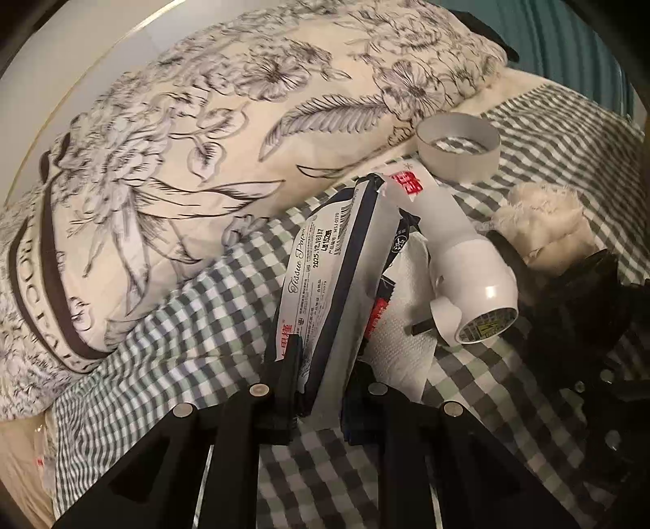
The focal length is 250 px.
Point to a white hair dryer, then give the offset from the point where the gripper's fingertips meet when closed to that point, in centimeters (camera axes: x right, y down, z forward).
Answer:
(475, 281), offset (6.8, -3.4, -4.1)

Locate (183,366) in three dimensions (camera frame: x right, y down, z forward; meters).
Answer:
(-0.100, 0.066, 0.164)

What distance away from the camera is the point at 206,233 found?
18.3 cm

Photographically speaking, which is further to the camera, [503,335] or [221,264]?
[221,264]

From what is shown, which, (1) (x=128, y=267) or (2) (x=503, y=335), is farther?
(1) (x=128, y=267)

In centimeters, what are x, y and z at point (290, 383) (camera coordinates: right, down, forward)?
(-0.9, 3.6, 8.1)

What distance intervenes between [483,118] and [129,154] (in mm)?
375

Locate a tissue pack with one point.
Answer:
[325, 277]

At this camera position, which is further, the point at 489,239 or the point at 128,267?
the point at 128,267

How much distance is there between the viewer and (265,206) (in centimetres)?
19.4

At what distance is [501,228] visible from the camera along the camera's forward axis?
98mm

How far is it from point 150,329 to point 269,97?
0.234m

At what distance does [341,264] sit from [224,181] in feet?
0.436

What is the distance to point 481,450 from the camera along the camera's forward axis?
46 millimetres

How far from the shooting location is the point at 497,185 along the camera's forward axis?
15.2cm

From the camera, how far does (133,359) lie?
0.613 ft

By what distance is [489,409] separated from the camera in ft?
0.284

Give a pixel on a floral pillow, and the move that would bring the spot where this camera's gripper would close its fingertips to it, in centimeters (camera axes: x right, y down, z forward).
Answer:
[171, 163], offset (-12.1, -13.2, 3.9)

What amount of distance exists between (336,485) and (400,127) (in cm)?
28.7

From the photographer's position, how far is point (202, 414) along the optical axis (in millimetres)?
68
